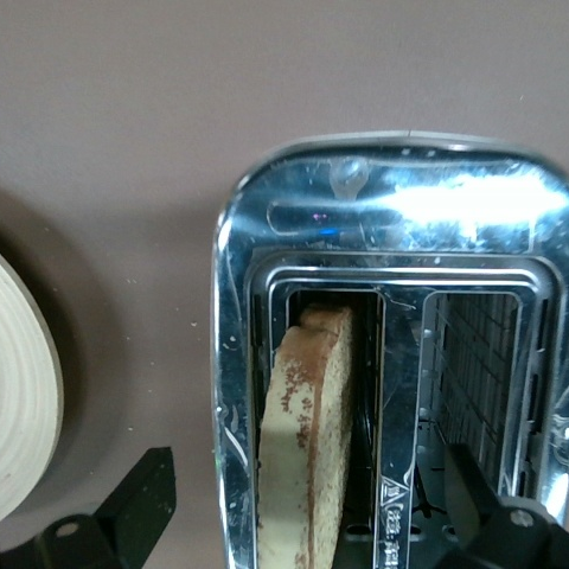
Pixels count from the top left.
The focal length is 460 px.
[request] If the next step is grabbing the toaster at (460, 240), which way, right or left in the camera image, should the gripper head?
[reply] right
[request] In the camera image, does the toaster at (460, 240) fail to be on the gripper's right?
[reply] no
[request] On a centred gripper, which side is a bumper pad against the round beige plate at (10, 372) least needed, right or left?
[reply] right
